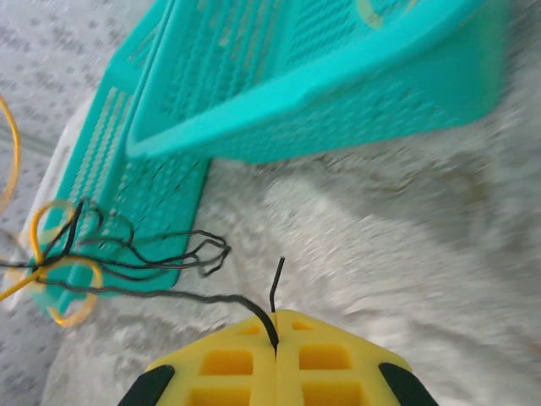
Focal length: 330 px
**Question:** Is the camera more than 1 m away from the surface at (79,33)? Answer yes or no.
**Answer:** No.

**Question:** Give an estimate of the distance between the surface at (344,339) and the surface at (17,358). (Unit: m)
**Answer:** 0.757

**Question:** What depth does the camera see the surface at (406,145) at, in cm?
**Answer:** 19.6

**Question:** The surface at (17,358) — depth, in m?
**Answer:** 0.600

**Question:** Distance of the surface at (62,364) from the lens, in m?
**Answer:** 0.537

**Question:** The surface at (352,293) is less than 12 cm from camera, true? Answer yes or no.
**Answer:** No.

